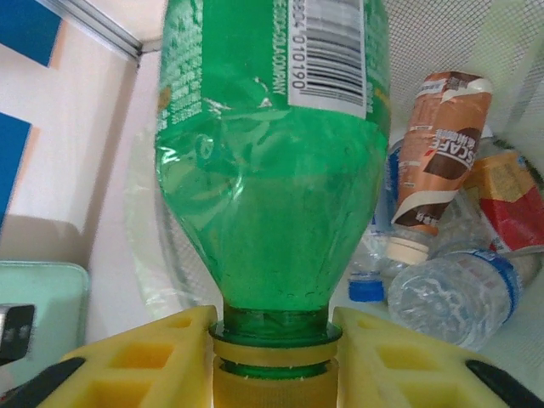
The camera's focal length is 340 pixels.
Counting only the direction the gripper points, the red packet is ahead of the jaw tips by 20.2 centimeters.
In the plane perpendicular to the gripper's axis, the tool must move to align with the green bottle at (272, 171) by 0.1 centimeters to the left and 4.7 centimeters up.
With the gripper as reference, the red packet sits to the right.
Moving straight along its axis, the tool tip reaches the level of the brown-labelled bottle at (442, 144) after 19.1 centimeters.
The z-distance from the camera to the green bottle at (272, 171) is 6.9 centimeters.
